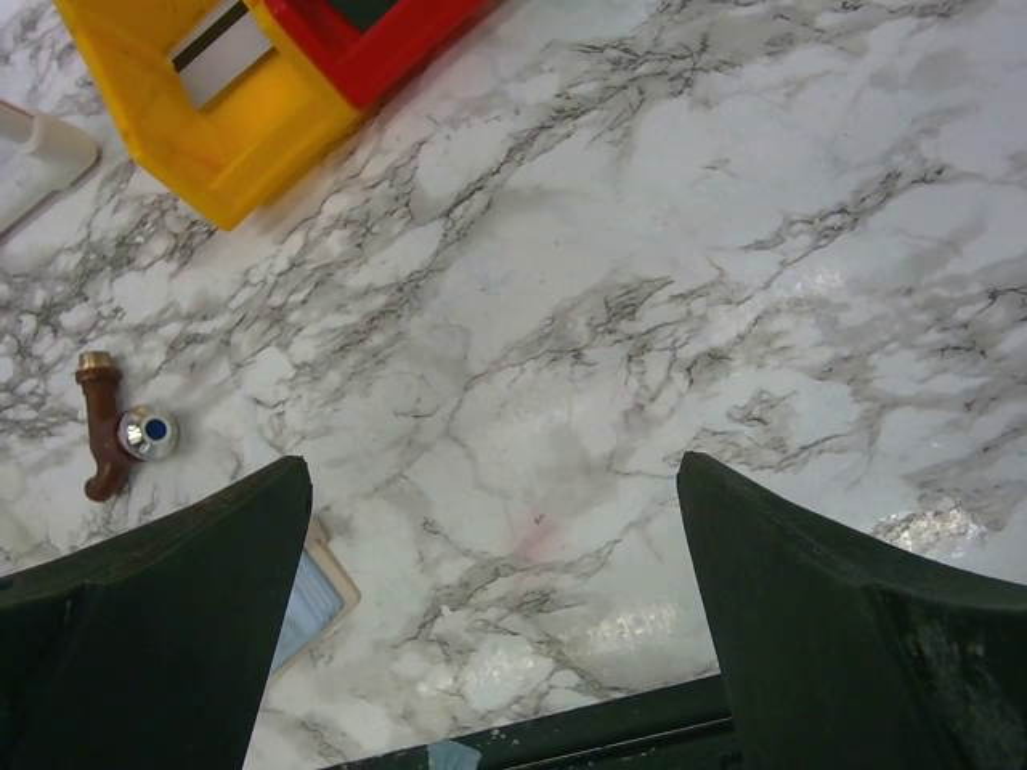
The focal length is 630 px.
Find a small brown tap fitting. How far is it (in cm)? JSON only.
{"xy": [98, 376], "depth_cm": 45.4}
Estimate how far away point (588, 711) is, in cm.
35.4
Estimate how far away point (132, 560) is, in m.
0.09
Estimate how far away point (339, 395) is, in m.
0.41
